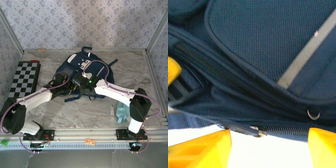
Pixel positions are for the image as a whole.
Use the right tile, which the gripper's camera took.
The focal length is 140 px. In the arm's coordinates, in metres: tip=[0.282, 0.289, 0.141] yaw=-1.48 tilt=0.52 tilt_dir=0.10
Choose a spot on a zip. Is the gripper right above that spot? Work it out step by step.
Zip: at (278, 129)
Spot straight below the gripper: (270, 126)
Gap right in the picture ≈ 0.007 m
Gap up in the picture ≈ -0.004 m
Picture right, in the arm's axes = (cos(yaw), sin(yaw)) = (cos(-1.48), sin(-1.48)) = (0.091, -0.996)
Picture up, in the arm's axes = (-sin(yaw), cos(yaw)) = (0.996, 0.091)
Move = gap right · picture right + gap up · picture up = 0.007 · (0.091, -0.996) + (-0.004) · (0.996, 0.091) = (-0.003, -0.007) m
Goal = tip + move = (0.282, 0.289) + (-0.003, -0.007) = (0.279, 0.282) m
Distance to move = √((-0.003)² + (-0.007)²) = 0.008 m
Lined up (within 0.02 m)? 0.008 < 0.02, so yes
